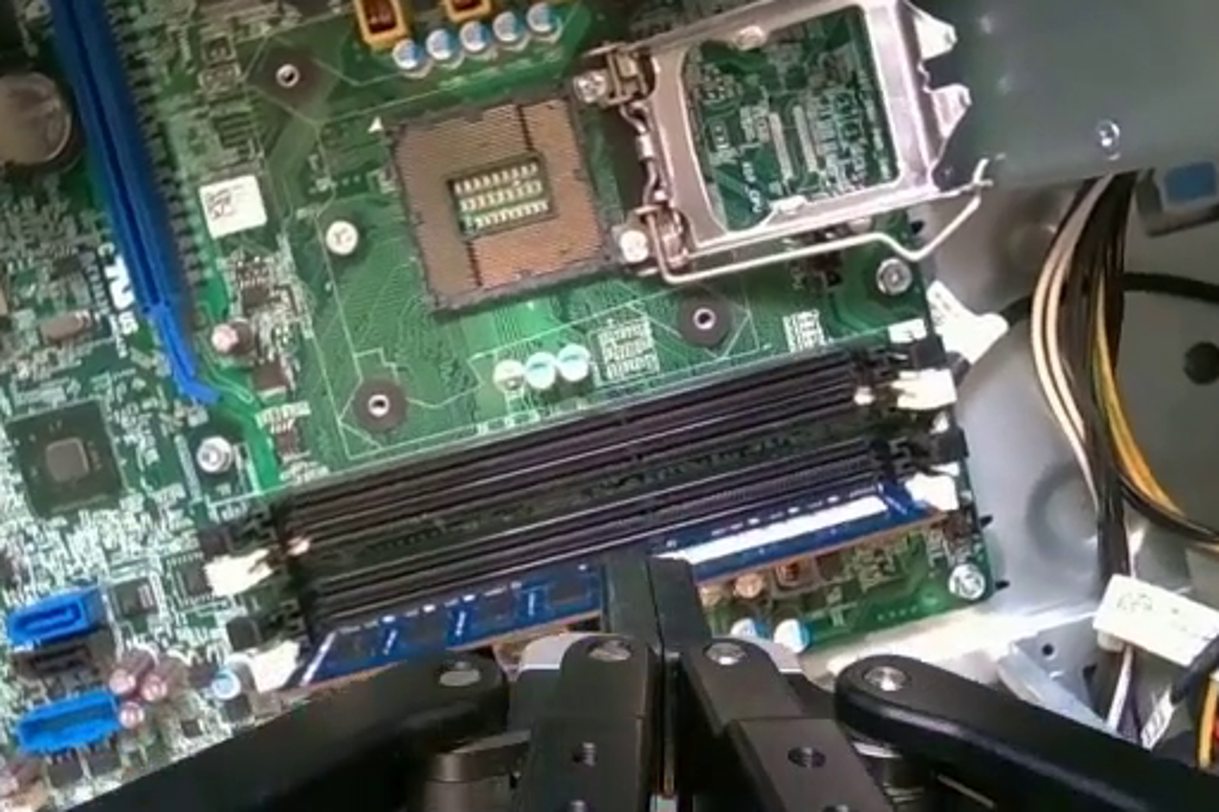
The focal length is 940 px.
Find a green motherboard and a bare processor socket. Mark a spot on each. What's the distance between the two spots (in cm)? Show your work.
Green motherboard: pixel (294, 294), depth ≈ 21.0 cm
Bare processor socket: pixel (498, 189), depth ≈ 20.8 cm
Gap in the image plane ≈ 5.1 cm
Depth gap = 21.0 - 20.8 = 0.2 cm
Straight-line distance = sqrt(gap in the image plane^2 + depth gap^2) = sqrt(5.1^2 + 0.2^2) = 5.1 cm
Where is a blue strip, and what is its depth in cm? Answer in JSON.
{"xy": [498, 622], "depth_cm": 19.3}
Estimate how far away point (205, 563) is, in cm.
21.2
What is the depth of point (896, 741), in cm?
10.3
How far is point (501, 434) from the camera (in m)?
0.210
